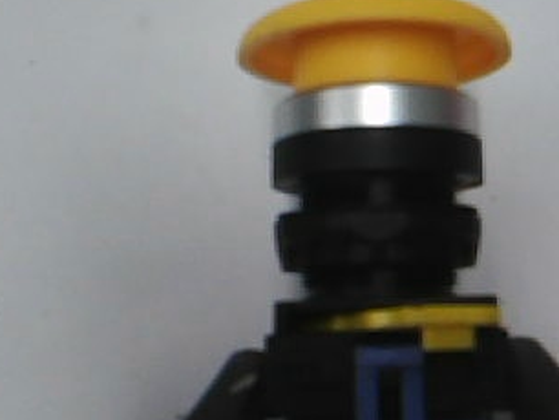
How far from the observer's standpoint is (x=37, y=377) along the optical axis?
0.157 m

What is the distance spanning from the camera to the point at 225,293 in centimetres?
15.5

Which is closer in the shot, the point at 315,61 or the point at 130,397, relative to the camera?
the point at 315,61

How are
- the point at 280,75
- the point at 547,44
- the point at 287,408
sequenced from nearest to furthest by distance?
1. the point at 287,408
2. the point at 280,75
3. the point at 547,44

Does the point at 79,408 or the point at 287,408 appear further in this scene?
the point at 79,408

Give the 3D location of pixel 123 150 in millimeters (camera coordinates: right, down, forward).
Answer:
(-26, -10, 154)

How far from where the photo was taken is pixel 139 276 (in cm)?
15.5

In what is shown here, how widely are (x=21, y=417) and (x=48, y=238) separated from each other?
1.18 inches

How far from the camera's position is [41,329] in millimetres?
157

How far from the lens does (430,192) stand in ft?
0.378

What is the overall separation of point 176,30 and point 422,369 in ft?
0.252

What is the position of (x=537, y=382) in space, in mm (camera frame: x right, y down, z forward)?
(30, 20, 102)

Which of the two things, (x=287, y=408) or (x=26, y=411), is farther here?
(x=26, y=411)

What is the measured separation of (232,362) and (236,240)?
41 millimetres

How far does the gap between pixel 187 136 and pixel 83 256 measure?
26 mm

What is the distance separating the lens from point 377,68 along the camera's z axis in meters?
0.113

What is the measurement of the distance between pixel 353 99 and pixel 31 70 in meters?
0.066

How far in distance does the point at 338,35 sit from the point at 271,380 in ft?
0.143

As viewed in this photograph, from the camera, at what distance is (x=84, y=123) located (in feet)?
0.506

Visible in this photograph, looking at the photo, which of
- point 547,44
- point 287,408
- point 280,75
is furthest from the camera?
point 547,44

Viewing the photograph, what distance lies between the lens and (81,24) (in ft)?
0.503

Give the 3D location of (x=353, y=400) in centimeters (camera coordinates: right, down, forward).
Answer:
(0.8, 2.1, 9.8)

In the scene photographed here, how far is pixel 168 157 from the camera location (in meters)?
0.154
